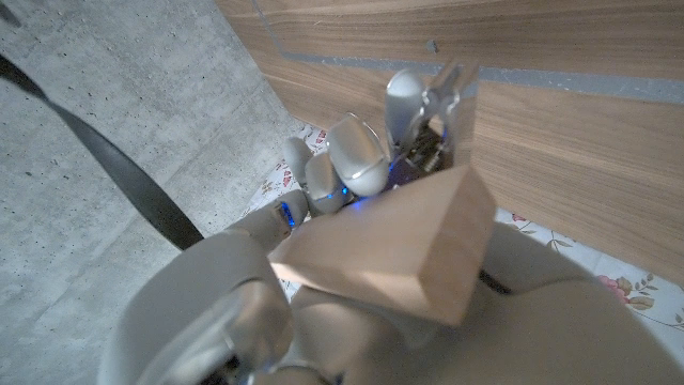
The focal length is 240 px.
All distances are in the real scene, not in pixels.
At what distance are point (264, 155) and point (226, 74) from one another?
11.20 inches

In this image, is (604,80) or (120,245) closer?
(604,80)

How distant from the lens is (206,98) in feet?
2.392

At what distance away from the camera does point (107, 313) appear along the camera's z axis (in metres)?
0.775

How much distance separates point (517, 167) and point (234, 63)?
0.786 meters

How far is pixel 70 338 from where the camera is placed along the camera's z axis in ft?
2.407

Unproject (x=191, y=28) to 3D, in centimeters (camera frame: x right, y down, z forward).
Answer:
(-39.2, -42.2, 64.3)

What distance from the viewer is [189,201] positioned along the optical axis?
0.811 meters

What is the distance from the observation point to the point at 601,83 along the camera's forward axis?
220 millimetres

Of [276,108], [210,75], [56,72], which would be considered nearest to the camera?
[56,72]

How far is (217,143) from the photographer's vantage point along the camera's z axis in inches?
31.51

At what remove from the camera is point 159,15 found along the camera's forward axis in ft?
1.952

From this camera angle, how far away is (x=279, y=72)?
0.705 meters

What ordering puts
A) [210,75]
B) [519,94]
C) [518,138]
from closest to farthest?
1. [519,94]
2. [518,138]
3. [210,75]

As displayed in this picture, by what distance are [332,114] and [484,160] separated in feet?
1.341

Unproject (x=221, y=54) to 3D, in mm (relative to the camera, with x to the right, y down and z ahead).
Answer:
(-344, -397, 712)

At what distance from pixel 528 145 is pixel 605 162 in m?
0.073

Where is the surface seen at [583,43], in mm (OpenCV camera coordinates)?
(215, -124, 208)

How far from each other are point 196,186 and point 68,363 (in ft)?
2.107

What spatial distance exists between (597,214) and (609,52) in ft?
0.723

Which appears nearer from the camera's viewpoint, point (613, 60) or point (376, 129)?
point (613, 60)

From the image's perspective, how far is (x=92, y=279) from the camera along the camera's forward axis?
71.1 cm

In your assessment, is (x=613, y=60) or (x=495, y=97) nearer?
(x=613, y=60)
